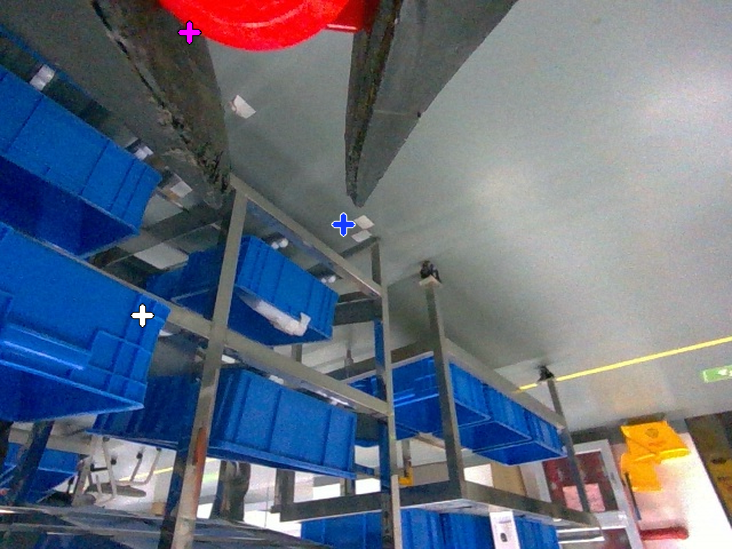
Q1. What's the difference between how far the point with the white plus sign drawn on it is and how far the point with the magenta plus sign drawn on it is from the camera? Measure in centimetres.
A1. 62.8 cm

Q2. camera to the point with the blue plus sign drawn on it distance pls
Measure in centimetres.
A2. 164.5 cm

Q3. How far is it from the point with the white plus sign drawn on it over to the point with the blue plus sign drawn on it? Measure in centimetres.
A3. 100.5 cm

